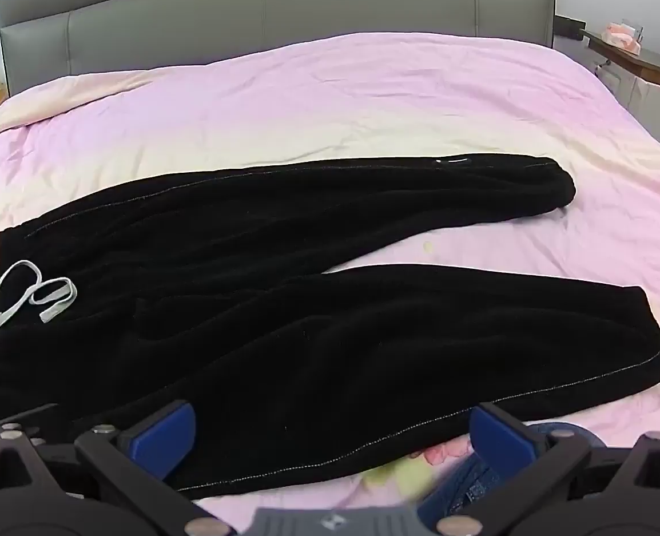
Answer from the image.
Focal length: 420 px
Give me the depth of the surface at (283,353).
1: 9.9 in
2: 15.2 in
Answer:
2
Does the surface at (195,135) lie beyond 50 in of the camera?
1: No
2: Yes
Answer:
1
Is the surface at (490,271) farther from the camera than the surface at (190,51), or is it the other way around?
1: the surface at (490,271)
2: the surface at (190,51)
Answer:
2
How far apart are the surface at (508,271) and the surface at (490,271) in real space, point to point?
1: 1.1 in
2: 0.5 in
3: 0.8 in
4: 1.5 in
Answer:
4
